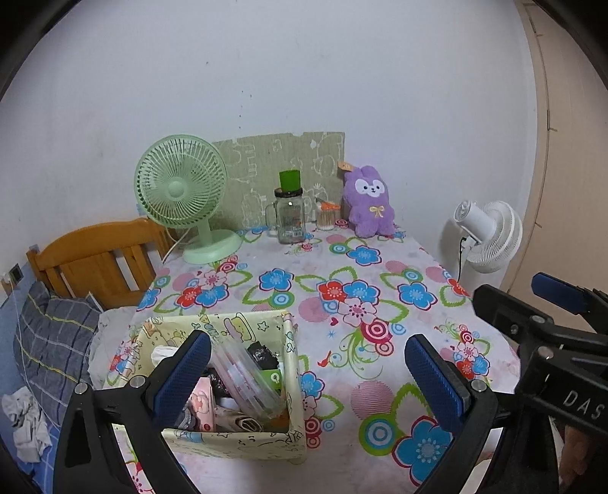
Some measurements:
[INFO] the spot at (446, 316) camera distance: 363 mm
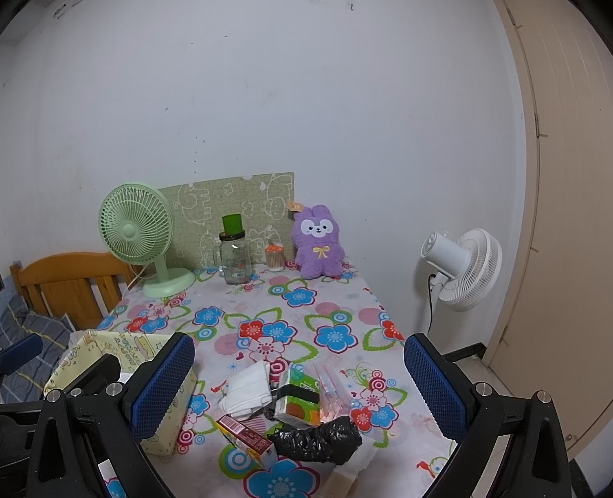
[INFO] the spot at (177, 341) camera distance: 92 mm
